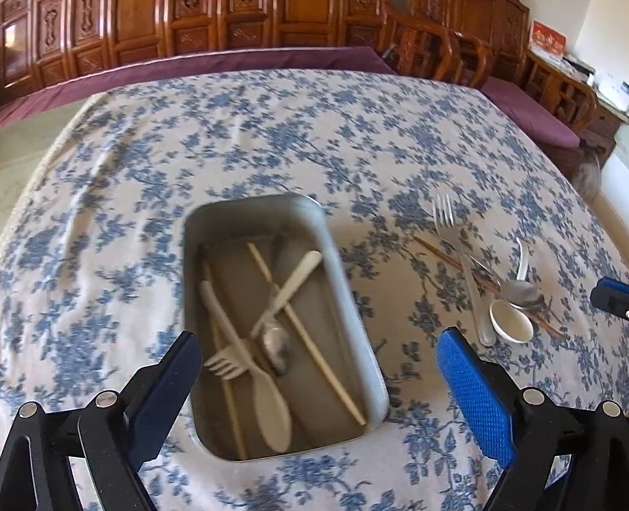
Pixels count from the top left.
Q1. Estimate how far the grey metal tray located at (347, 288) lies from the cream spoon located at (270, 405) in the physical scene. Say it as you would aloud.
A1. eleven centimetres

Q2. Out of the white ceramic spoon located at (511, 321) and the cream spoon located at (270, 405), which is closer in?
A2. the cream spoon

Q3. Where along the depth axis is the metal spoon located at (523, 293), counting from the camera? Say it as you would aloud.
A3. twenty-seven centimetres

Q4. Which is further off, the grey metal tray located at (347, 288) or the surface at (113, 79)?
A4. the surface at (113, 79)

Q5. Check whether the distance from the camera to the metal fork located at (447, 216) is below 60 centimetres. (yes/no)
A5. yes

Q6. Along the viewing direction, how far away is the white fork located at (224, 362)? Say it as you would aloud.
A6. twenty-two centimetres

